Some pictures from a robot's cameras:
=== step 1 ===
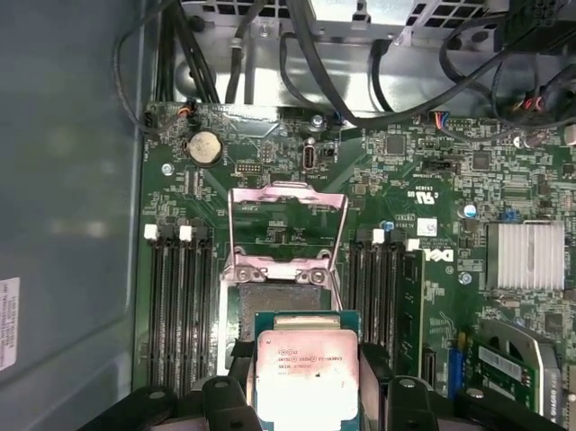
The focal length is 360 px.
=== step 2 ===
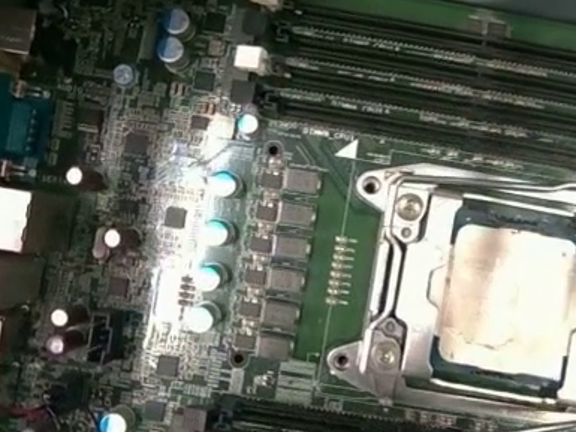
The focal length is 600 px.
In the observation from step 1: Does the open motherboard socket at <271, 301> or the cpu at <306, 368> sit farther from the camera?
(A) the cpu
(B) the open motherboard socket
B
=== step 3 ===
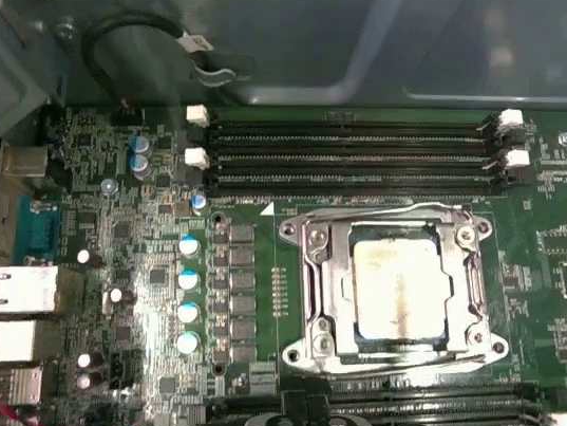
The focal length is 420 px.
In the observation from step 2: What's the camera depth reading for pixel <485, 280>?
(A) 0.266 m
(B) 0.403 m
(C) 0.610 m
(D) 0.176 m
D
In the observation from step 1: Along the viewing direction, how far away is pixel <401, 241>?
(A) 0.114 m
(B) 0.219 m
B
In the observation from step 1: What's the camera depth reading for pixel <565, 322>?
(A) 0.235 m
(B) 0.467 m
A
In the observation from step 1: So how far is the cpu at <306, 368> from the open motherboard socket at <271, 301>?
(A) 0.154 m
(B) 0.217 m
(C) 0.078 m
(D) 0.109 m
C
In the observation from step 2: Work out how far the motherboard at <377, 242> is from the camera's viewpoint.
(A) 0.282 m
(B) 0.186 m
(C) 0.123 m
B
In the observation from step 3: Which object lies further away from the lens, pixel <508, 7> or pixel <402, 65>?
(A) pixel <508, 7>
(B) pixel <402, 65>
B
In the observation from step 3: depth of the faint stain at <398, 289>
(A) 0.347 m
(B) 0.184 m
B
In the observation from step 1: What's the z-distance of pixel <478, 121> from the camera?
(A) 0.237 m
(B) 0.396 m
A
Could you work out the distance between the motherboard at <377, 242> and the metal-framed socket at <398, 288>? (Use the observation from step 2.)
0.016 m
